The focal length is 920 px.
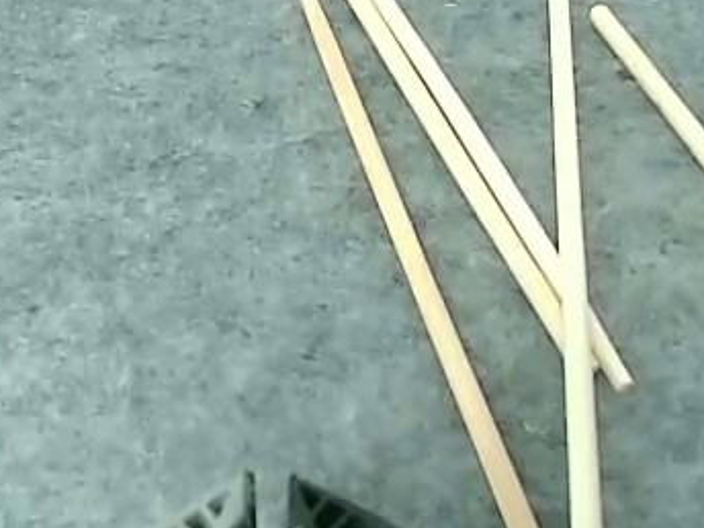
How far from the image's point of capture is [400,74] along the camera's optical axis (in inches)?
9.85

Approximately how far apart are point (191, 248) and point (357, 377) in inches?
2.04

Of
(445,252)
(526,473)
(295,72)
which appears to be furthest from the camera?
(295,72)

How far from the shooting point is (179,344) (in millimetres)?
203

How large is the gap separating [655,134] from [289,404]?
0.398 feet

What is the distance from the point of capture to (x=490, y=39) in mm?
261

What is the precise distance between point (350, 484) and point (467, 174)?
3.38 inches

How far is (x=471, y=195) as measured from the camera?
8.96 inches

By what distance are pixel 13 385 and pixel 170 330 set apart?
0.04 metres

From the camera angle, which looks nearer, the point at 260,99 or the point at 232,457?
the point at 232,457

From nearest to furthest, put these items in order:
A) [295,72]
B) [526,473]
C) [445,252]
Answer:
[526,473], [445,252], [295,72]

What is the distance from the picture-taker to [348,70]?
0.25 m

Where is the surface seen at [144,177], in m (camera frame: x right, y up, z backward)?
(-0.051, 0.021, -0.231)

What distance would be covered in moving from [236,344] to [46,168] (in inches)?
2.78

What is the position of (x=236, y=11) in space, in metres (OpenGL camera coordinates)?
(-0.032, 0.070, -0.266)

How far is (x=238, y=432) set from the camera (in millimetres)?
191

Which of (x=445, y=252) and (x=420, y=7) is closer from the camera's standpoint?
(x=445, y=252)

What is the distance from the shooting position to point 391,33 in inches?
10.18

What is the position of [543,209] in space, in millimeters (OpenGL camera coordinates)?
(47, 13, -227)

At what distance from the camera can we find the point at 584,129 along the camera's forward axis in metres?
0.24

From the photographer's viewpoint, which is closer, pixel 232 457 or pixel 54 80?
pixel 232 457

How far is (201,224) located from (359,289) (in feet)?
0.14

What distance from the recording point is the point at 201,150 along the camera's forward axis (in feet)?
0.78
